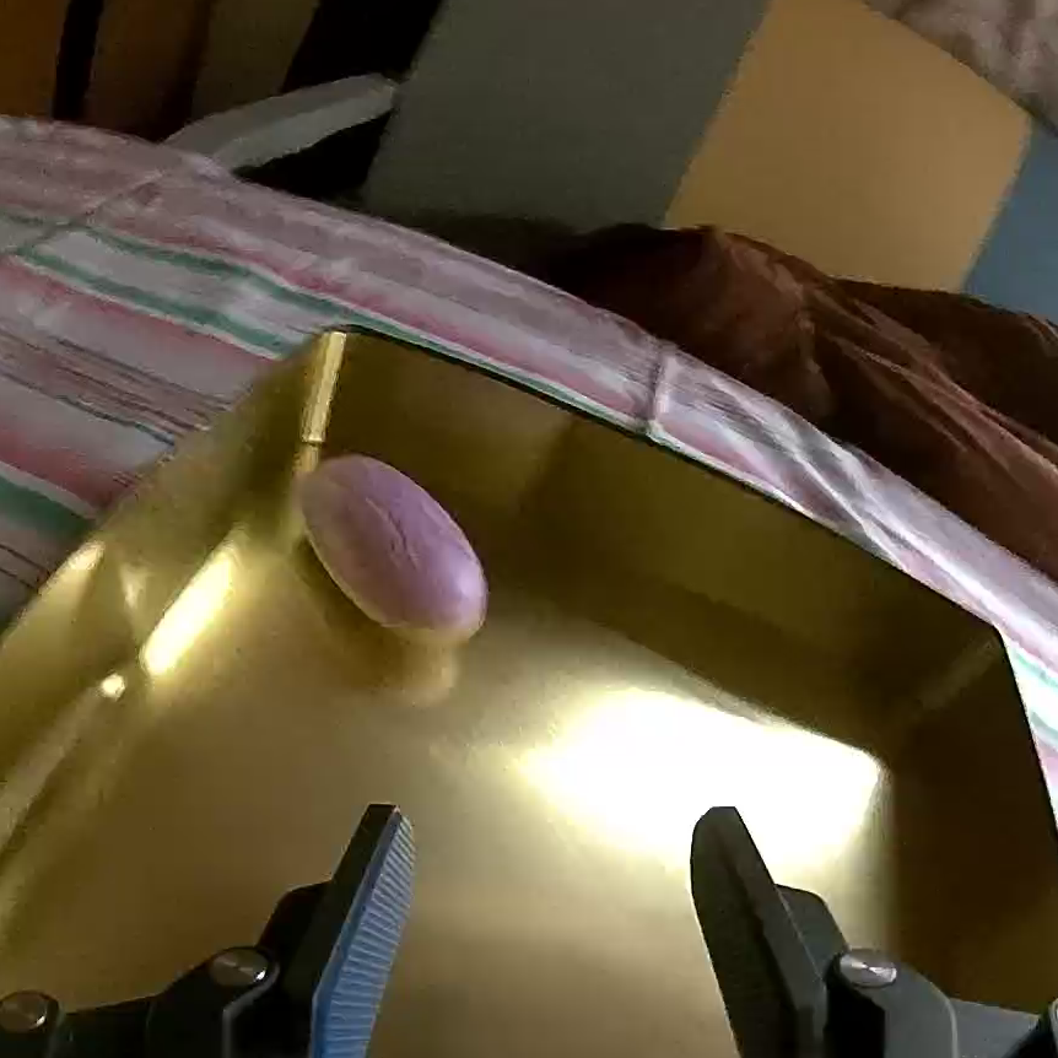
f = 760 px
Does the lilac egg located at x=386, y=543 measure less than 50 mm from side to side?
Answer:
Yes
